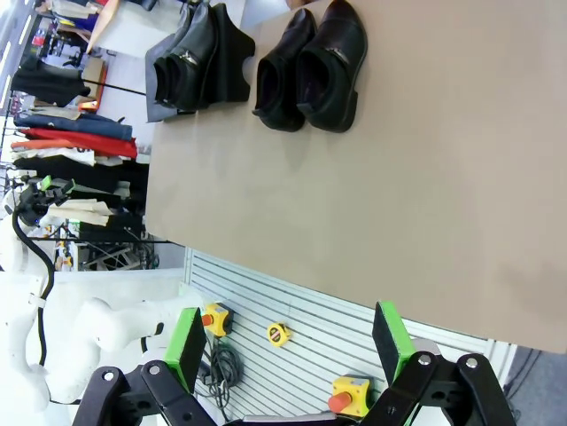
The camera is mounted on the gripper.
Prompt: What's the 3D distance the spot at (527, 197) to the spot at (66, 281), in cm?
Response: 208.4

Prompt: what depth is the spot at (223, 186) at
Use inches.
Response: 30.4

